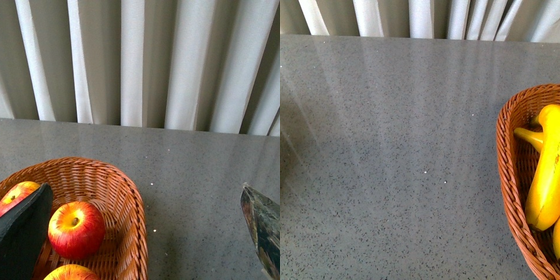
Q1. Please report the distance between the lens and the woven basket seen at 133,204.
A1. It's roughly 0.321 meters from the lens.

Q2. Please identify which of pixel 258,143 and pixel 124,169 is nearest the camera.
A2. I'd say pixel 124,169.

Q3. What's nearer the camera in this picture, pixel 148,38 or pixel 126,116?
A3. It looks like pixel 148,38 is nearer.

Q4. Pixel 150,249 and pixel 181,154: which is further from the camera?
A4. Pixel 181,154 is further.

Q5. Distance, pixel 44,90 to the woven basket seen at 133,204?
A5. Roughly 0.467 meters.

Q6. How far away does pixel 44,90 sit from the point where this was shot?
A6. That's 0.637 meters.

